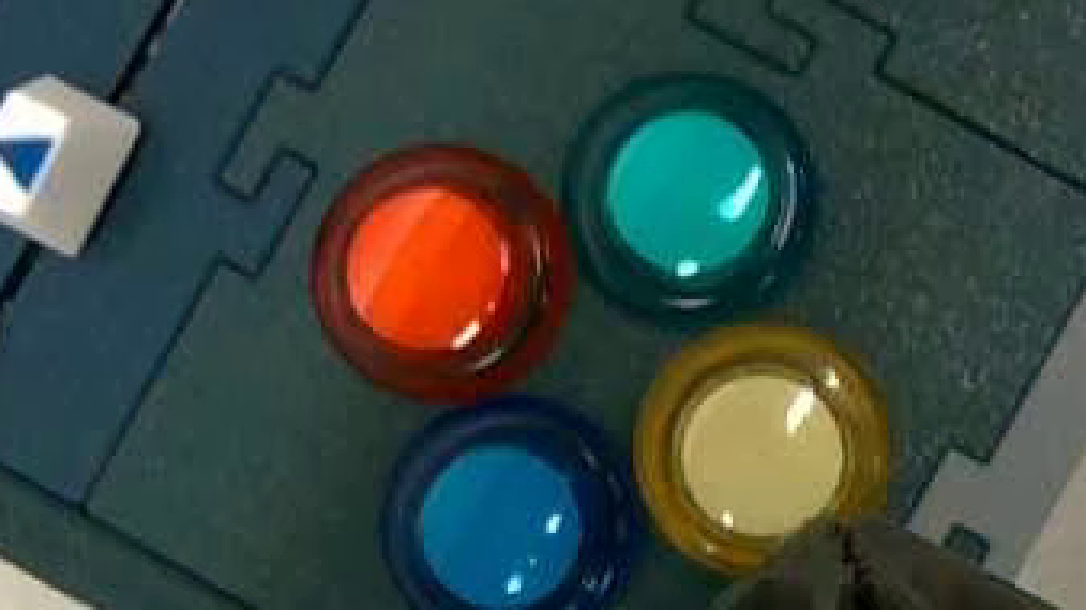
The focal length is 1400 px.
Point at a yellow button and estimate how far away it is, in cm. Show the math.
Location: (759, 447)
Edges: (645, 496), (872, 382)
Size in pixels = sqrt((872 - 645)**2 + (496 - 382)**2) = 254 px
True size ~ 3.2 cm
Depth = focal length * true size / size in pixels = 1400 * 3.2 / 254 = 17.6 cm
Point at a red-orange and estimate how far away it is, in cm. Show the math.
Location: (438, 268)
Edges: (310, 274), (573, 274)
Size in pixels = 573 - 310 = 263 px
True size ~ 3.3 cm
Depth = focal length * true size / size in pixels = 1400 * 3.3 / 263 = 17.6 cm
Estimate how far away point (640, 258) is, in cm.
17.3
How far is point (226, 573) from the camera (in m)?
0.180
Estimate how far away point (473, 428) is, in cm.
17.6
